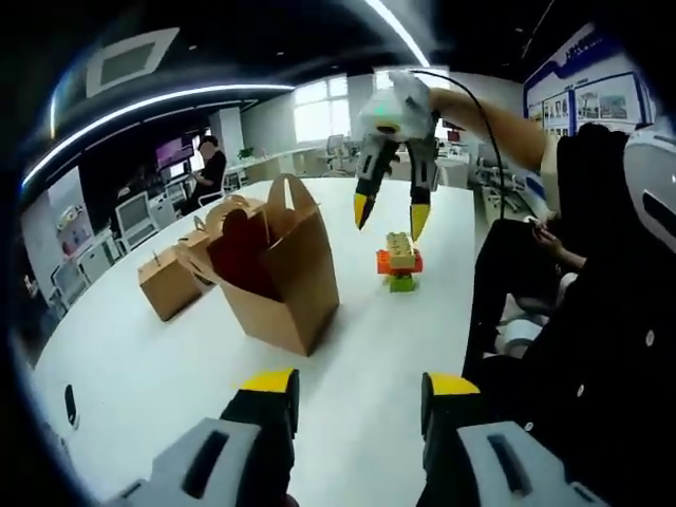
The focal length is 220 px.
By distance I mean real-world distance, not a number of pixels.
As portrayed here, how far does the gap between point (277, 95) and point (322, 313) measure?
6.253 m

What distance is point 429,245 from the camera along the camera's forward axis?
41.1 cm

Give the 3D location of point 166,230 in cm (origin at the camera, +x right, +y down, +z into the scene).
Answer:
(-84.3, -18.6, 71.9)

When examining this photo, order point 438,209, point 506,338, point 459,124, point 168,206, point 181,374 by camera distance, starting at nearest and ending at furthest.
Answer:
point 181,374 → point 459,124 → point 506,338 → point 438,209 → point 168,206

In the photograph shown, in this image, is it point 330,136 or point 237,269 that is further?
point 330,136

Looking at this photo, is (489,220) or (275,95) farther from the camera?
(275,95)

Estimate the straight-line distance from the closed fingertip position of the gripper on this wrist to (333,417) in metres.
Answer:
0.096

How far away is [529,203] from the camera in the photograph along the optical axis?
2487 mm

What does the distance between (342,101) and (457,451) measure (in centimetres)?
532.9

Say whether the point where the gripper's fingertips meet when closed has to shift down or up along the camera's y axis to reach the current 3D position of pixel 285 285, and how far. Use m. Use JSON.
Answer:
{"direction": "up", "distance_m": 0.039}

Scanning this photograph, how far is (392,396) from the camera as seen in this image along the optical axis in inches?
7.33

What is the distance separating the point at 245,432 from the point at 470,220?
0.590 meters

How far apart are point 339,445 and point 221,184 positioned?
254.0 cm

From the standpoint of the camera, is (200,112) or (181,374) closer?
(181,374)

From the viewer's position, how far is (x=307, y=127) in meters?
4.404

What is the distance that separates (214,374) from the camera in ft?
0.678

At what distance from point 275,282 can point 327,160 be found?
4.829 metres

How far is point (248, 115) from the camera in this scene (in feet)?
15.051

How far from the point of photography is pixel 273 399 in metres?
0.077

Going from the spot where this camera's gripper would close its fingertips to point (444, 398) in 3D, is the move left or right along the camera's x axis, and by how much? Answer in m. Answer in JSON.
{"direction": "right", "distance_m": 0.043}

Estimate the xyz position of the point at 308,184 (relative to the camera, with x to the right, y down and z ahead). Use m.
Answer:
(-0.209, -0.402, 0.949)

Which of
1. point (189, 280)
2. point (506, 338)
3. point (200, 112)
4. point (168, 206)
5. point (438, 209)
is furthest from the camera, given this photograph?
point (200, 112)

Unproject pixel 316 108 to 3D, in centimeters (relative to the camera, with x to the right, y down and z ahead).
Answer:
(-88.7, -377.8, 406.6)

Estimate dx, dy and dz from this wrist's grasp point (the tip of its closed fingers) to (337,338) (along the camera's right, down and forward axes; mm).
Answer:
(-18, 26, 127)

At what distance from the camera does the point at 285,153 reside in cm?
372.0

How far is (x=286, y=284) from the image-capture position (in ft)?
0.623

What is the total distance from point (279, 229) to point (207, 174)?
236.9 centimetres
